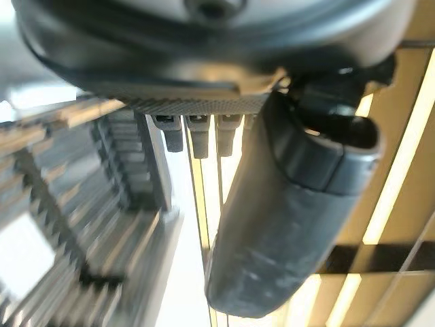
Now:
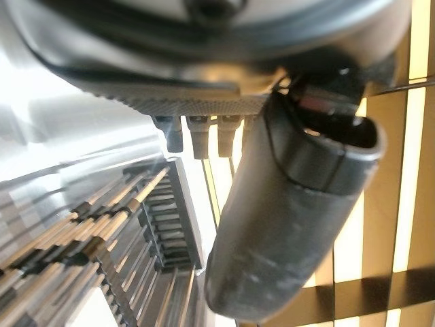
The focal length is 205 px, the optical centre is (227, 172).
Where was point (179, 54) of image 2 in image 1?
on the gripper
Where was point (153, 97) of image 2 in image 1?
on the gripper
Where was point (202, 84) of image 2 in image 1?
on the gripper
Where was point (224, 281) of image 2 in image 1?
on the gripper
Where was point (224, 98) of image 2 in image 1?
on the gripper
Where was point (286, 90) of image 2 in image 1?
on the gripper
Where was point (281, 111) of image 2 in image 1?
on the gripper
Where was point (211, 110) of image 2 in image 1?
on the gripper
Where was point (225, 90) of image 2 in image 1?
on the gripper
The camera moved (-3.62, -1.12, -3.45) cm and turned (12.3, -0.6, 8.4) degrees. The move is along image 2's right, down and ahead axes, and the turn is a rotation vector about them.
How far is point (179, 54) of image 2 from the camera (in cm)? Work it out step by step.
Same point in image 1: it moves with the camera, so can't triangulate
Depth ≈ 4.6 cm
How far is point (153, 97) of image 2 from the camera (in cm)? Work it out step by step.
Same point in image 1: it moves with the camera, so can't triangulate
Depth ≈ 6.7 cm
